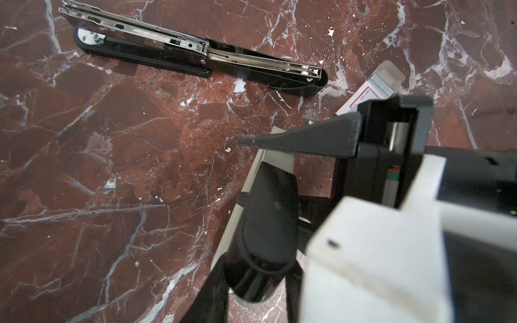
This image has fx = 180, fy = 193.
<question>Would shifting the staples a little to the left in the picture bring it closer to the black stapler there?</question>
<answer>yes</answer>
<question>In the camera view, does sliding the black stapler away from the staples mean moving it right or left?</question>
<answer>left</answer>
